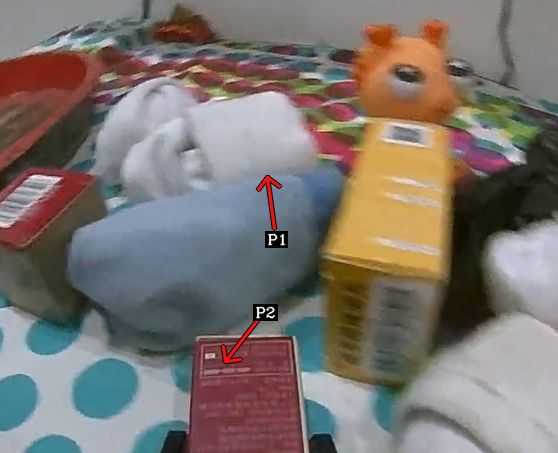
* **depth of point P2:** 0.12 m.
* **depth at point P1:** 0.17 m.
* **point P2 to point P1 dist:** 0.07 m.
